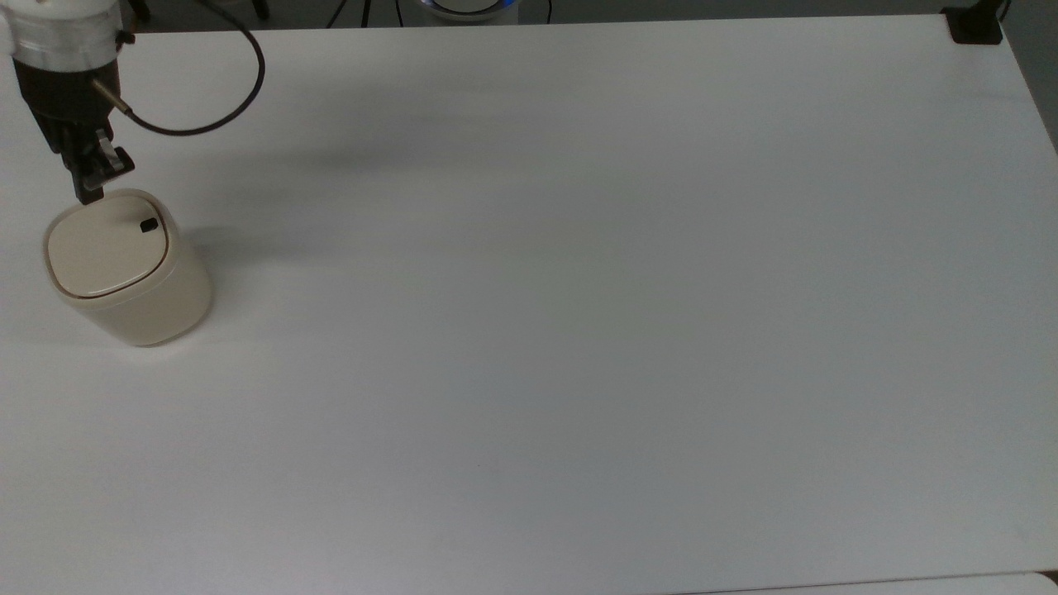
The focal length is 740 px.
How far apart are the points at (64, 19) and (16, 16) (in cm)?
3.0
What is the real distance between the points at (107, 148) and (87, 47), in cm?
10.3
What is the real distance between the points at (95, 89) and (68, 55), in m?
0.044
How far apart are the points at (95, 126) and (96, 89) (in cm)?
3.6
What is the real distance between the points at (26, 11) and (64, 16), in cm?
2.3
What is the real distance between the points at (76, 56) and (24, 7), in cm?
4.6
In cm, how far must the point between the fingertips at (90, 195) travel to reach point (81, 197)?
1.4
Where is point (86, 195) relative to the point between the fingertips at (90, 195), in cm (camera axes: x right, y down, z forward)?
0.4, 0.2, -1.4
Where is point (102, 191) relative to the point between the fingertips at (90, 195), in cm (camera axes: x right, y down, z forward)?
1.8, -0.2, -1.1
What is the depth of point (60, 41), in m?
0.547
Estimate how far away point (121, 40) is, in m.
0.595
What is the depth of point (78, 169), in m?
0.676
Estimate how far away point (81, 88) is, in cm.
59.1
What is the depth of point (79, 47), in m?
0.559
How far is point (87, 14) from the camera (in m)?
0.546
